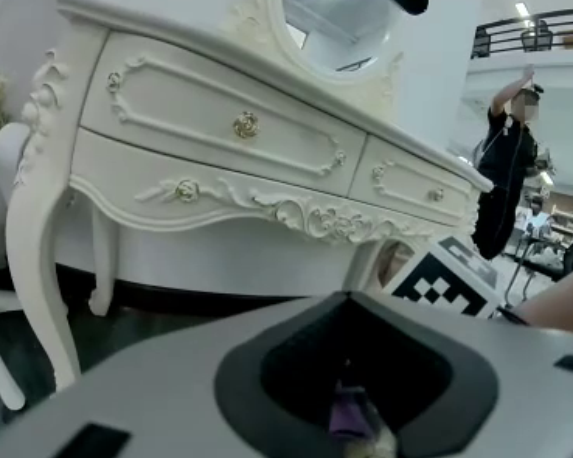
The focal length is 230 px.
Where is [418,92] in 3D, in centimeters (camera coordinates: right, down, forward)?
(53.8, -56.1, 75.6)

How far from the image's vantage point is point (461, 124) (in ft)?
10.732

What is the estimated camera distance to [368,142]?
0.358 metres

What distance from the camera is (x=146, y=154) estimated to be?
25.3 cm

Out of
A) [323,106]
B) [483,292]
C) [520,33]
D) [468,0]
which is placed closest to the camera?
[483,292]

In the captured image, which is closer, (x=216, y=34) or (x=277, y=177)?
(x=216, y=34)

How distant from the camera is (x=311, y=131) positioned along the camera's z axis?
318mm

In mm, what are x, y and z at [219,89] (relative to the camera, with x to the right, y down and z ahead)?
(-85, -159, 246)

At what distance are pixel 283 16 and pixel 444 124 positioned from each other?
2.890ft

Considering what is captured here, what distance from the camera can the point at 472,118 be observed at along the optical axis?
2959 mm

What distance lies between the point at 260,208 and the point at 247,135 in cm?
10.6

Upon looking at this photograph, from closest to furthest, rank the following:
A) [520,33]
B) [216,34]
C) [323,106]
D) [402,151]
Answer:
[216,34], [323,106], [402,151], [520,33]

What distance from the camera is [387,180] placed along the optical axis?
39.8 centimetres

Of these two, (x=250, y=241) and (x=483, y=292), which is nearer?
(x=483, y=292)

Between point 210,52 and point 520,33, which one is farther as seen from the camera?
point 520,33

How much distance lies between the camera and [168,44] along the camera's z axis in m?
0.206

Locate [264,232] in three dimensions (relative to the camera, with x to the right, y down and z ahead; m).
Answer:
(-0.076, 0.011, 0.841)

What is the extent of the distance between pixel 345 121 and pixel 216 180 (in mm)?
210

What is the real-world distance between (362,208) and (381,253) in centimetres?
57.6

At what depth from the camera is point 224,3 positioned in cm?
47.8

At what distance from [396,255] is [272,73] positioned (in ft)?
2.562

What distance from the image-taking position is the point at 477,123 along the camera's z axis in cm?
298.9

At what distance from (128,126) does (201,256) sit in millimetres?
613
